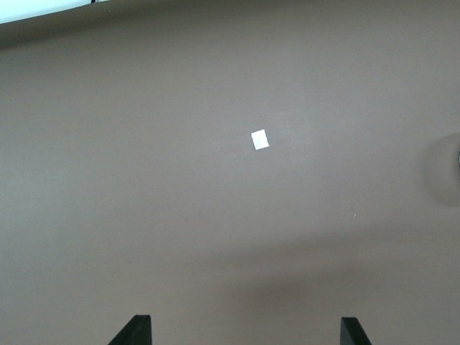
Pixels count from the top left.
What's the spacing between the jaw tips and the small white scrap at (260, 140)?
42.4 centimetres
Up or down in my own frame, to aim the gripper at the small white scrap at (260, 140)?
up
